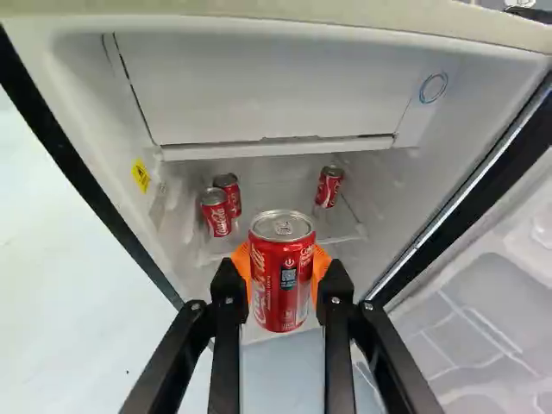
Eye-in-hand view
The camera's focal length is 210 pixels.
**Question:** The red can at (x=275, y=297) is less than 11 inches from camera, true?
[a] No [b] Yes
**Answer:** b

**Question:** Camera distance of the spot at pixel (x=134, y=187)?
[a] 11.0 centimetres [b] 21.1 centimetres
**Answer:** b

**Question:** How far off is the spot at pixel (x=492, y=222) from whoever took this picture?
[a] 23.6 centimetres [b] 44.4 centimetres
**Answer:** a

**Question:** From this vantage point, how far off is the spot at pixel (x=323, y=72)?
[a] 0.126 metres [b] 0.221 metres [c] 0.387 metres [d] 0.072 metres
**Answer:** b

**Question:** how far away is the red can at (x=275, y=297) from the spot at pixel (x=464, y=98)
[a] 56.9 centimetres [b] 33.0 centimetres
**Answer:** b

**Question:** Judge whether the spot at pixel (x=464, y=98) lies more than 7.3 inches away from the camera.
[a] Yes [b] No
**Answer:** a

